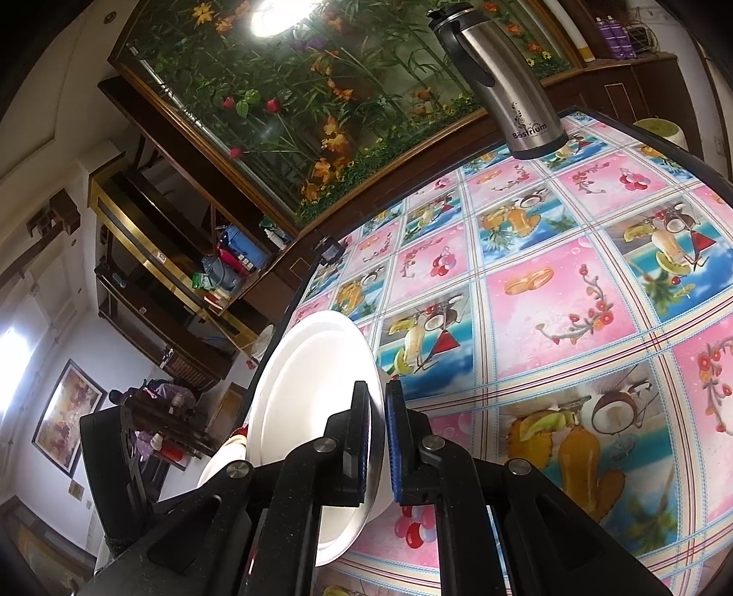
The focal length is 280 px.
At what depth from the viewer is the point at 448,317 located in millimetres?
292

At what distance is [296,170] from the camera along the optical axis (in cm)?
142.0

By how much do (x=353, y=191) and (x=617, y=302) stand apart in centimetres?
135.3

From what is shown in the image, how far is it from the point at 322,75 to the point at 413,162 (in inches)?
24.52

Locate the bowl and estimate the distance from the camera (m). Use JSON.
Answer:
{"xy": [311, 389], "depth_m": 0.199}

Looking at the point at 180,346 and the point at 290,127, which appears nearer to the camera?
the point at 290,127

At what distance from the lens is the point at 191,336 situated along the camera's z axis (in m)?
3.47

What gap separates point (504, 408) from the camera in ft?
0.59

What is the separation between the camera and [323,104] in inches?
44.36

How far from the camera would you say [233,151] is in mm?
1353

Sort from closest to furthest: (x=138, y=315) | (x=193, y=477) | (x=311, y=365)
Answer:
(x=311, y=365) → (x=193, y=477) → (x=138, y=315)

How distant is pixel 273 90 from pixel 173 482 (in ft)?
14.07

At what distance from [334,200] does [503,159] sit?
43.91 inches

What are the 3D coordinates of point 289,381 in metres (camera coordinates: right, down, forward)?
(-0.060, 0.063, 0.205)

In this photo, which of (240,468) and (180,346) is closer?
(240,468)

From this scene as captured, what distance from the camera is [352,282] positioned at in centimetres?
53.7

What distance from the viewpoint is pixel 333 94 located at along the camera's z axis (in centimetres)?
108.3

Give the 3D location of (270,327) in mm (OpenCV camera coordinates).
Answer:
(-755, 229, 2137)
